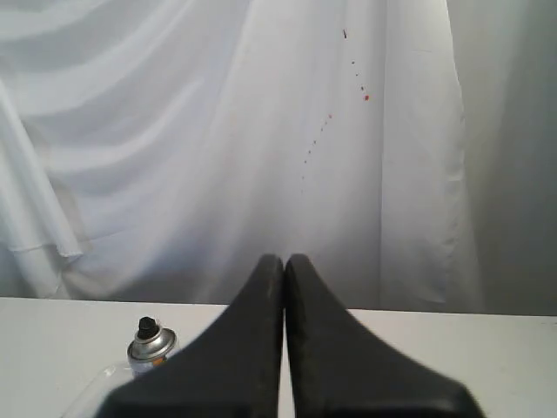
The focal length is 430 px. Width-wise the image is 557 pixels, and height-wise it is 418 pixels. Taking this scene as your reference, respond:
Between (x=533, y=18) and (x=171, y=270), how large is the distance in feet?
2.928

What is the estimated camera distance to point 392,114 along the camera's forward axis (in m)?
0.756

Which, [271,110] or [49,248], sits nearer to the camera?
[271,110]

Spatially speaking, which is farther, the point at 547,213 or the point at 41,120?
the point at 41,120

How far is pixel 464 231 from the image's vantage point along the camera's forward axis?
31.76 inches

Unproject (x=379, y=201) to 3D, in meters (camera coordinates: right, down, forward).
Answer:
(0.201, 0.019, 0.851)

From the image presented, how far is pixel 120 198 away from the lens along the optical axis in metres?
1.024

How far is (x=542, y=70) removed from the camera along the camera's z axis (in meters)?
0.740

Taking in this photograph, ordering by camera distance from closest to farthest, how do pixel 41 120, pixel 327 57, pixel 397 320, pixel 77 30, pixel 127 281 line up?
pixel 397 320
pixel 327 57
pixel 77 30
pixel 41 120
pixel 127 281

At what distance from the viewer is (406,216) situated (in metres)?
0.811

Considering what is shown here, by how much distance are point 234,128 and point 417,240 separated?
419 mm

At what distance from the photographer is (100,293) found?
112.1 cm

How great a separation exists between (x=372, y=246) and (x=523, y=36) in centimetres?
46.3

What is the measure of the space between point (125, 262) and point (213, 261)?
23.5 centimetres

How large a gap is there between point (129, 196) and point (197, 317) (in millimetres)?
373

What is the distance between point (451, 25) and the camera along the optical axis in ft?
2.469

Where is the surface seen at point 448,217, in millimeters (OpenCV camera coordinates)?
(314, 46, 792)

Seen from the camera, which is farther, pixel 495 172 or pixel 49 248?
pixel 49 248

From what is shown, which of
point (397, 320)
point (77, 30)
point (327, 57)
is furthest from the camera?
point (77, 30)

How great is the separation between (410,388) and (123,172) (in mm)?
1006

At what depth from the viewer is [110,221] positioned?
1.051 meters

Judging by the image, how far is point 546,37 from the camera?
0.724 m

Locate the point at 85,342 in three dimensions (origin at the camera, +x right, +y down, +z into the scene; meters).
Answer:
(-0.343, 0.269, 0.773)
